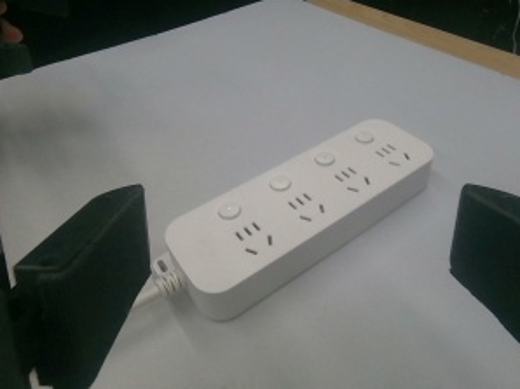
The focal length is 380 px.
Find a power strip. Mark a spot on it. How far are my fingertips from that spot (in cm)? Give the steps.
Where the fingertips would meet: pixel (287, 208), depth ≈ 11.2 cm
Power strip: pixel (253, 236), depth ≈ 23.2 cm
Ahead = object depth - fingertip depth = 23.2 - 11.2 = 12.0 cm
Right of the fingertips ≈ -1.1 cm
Down from the fingertips ≈ 2.6 cm
Distance = sqrt(ahead^2 + right^2 + down^2) = sqrt(12.0^2 + (-1.1)^2 + 2.6^2) = 12.3 cm
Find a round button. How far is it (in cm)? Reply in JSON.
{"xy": [229, 211], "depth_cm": 24.6}
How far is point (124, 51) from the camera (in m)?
0.53
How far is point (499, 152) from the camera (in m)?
0.32
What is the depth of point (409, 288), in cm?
23.6
